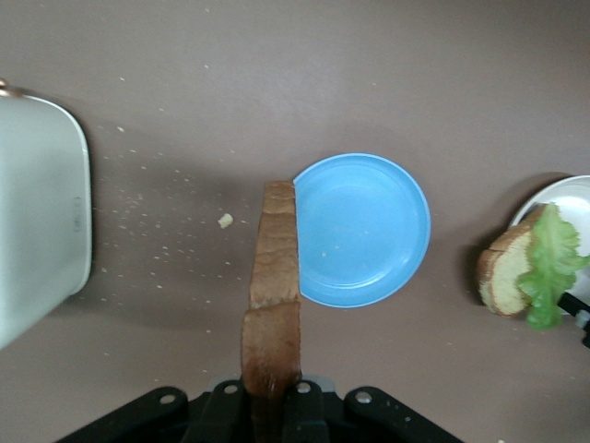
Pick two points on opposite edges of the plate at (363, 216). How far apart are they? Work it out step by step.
Real size ≈ 19.6 cm
Edge pixels: (359, 154), (367, 304)
Size in the image = √((367 - 359)² + (304 - 154)²) = 150 px
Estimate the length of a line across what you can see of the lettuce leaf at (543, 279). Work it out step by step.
Real size ≈ 12.7 cm
Edge pixels: (527, 313), (571, 224)
Size in the image = √((571 - 527)² + (313 - 224)²) = 99 px
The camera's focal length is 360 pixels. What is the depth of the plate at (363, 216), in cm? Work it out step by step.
Depth = focal length × real size / size in the image = 360 × 19.6 / 150 = 47.0 cm
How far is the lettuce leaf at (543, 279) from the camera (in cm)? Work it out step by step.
Depth = focal length × real size / size in the image = 360 × 12.7 / 99 = 46.2 cm
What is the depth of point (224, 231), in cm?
44.7
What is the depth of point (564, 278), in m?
0.45
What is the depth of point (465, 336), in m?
0.52
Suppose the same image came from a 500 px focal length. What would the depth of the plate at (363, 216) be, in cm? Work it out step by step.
Depth = focal length × real size / size in the image = 500 × 19.6 / 150 = 65.3 cm
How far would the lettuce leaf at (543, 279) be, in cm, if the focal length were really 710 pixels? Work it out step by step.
Depth = focal length × real size / size in the image = 710 × 12.7 / 99 = 91.1 cm
